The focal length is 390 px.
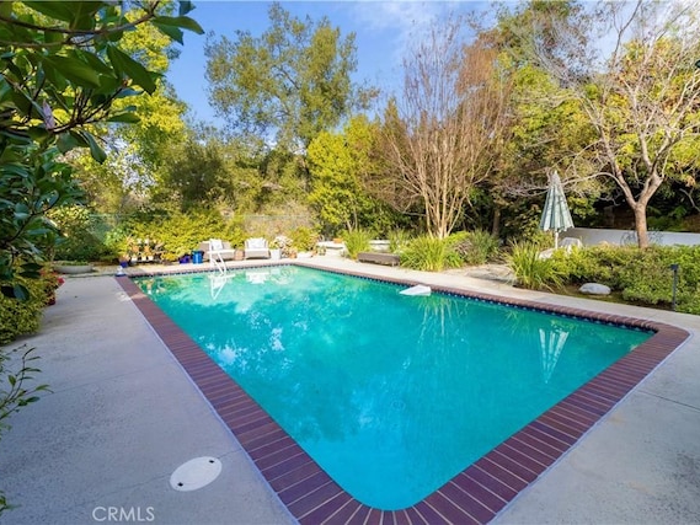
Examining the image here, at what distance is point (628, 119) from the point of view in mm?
8153

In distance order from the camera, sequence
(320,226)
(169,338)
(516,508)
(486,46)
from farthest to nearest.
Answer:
(320,226)
(486,46)
(169,338)
(516,508)

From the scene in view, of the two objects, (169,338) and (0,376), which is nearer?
(0,376)

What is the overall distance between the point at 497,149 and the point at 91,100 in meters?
12.6

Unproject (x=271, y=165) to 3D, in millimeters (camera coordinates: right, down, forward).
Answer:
(-3908, -4831, 19316)

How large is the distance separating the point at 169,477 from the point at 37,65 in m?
2.37

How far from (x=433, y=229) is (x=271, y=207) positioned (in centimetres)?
945

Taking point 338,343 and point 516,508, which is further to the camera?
point 338,343

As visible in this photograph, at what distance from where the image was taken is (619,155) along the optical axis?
9.31 metres

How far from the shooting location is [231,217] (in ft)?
53.5

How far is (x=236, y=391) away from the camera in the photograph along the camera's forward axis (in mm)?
3712

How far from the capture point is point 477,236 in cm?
1236

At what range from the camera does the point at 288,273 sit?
1230cm

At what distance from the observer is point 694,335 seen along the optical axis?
4.90 meters

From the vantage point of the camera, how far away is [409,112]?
11.9 metres

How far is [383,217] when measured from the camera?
16187 millimetres

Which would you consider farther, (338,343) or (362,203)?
(362,203)

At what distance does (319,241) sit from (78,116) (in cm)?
1598

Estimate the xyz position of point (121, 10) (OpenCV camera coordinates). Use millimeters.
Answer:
(-595, -656, 1021)

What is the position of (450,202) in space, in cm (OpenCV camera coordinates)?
(325, -194, 1237)

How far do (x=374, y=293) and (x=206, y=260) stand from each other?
25.7 feet

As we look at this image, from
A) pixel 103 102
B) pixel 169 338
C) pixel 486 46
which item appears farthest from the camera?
pixel 486 46

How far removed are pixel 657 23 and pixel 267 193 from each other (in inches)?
623
